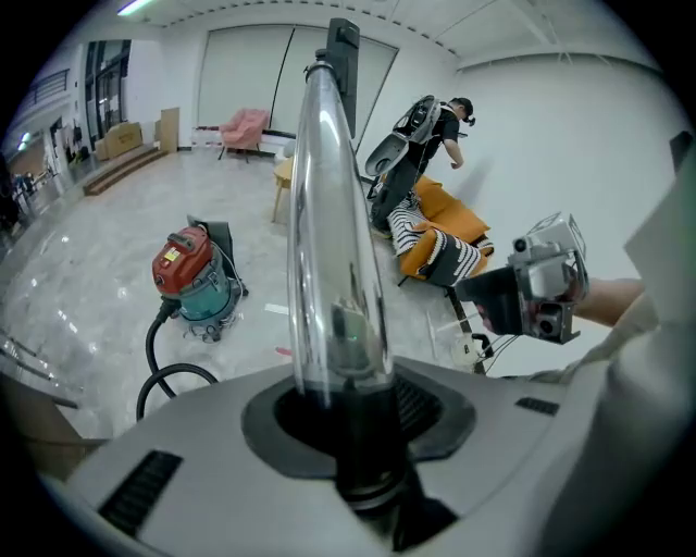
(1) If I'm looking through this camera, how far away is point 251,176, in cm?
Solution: About 188.8 cm
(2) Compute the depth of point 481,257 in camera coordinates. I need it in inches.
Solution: About 43.8 in
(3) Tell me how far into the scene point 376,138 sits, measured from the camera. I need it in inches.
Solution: About 97.4 in
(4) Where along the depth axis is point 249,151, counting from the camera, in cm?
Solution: About 243.7 cm
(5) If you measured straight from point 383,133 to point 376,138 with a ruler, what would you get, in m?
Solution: About 0.157 m
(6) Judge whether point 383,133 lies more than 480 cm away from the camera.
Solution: No
